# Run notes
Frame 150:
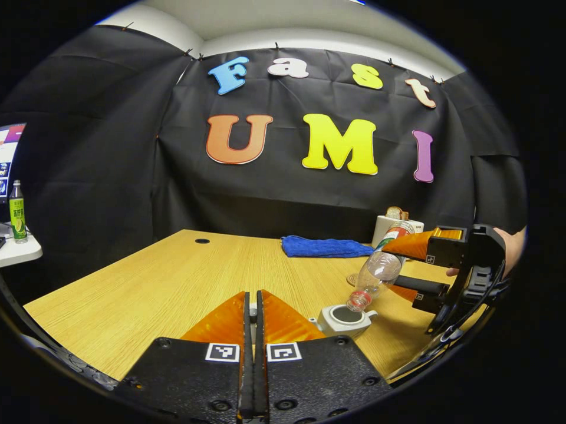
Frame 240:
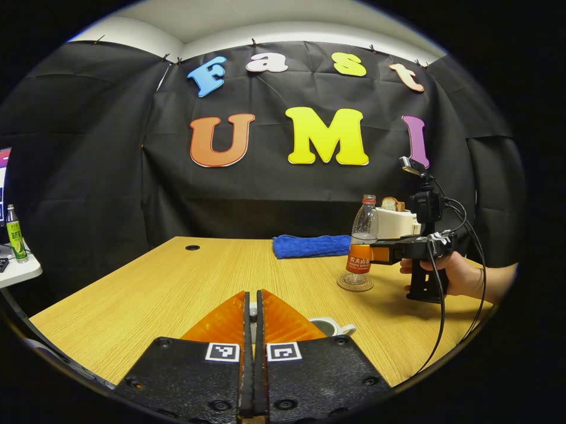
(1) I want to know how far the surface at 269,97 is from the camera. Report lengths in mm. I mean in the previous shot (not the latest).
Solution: Approximately 754 millimeters.
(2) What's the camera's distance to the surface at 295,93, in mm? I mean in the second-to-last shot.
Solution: Approximately 737 millimeters.
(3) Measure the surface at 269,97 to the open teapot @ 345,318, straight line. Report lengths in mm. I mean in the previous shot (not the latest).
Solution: Approximately 976 millimeters.
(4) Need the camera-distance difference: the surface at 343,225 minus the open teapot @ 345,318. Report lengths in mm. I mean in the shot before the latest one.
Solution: Approximately 574 millimeters.
